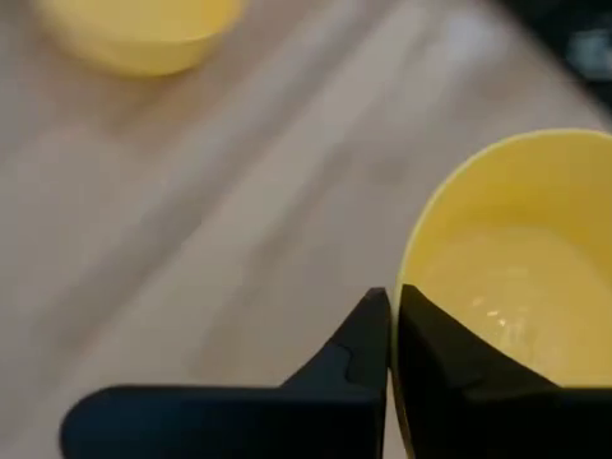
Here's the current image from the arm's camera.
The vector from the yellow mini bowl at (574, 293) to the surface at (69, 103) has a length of 0.261 m.
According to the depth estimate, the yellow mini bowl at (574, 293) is 0.137 m from the camera.
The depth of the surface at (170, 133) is 0.254 m.
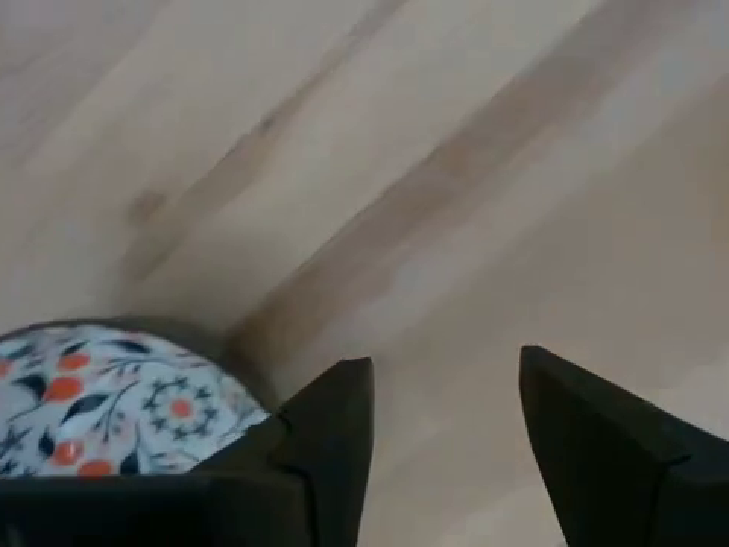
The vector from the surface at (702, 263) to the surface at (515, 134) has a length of 0.088 m.
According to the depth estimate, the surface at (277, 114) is 0.176 m from the camera.
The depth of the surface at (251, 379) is 0.213 m.
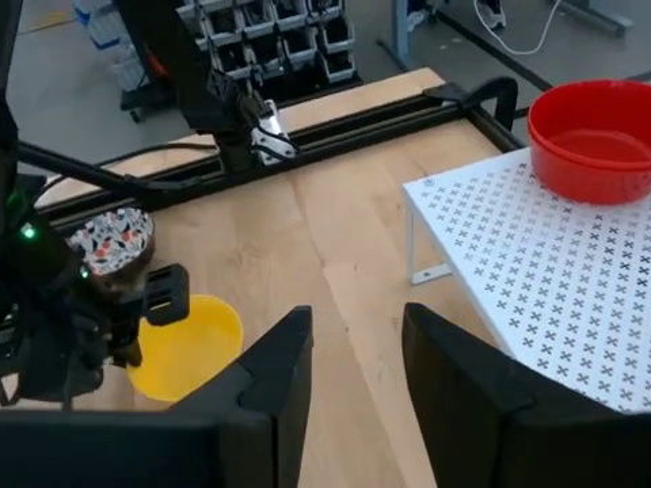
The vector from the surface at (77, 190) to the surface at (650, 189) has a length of 0.752 m.
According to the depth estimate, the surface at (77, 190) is 0.706 m from the camera.
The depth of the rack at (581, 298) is 0.306 m.
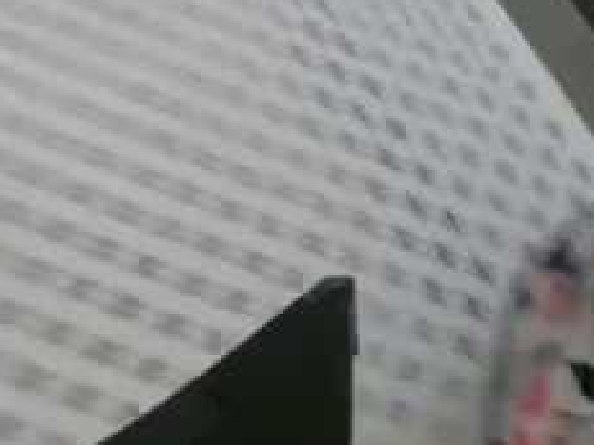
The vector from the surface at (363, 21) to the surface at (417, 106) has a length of 0.035 m.
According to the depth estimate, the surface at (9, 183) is 0.209 m from the camera.
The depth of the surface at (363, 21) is 0.259 m.
